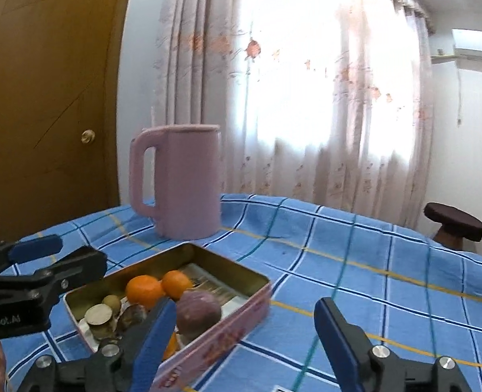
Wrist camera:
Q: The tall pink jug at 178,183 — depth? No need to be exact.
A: 44cm
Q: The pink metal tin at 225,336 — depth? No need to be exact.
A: 20cm
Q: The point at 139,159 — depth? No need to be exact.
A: 40cm
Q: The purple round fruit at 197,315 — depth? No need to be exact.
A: 21cm
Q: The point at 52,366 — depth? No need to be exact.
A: 5cm
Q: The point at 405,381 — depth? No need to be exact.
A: 5cm
